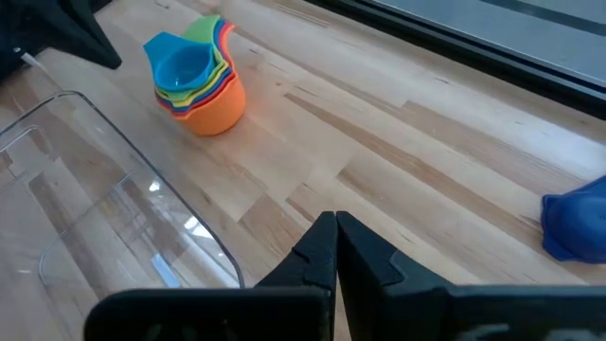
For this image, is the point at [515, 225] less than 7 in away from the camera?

No

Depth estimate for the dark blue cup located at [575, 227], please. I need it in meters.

0.221 m

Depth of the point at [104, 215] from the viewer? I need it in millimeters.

318 mm

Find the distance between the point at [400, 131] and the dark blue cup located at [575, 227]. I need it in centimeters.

15.4 cm

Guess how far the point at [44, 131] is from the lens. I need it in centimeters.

39.4 cm

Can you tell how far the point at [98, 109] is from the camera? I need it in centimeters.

39.4 cm

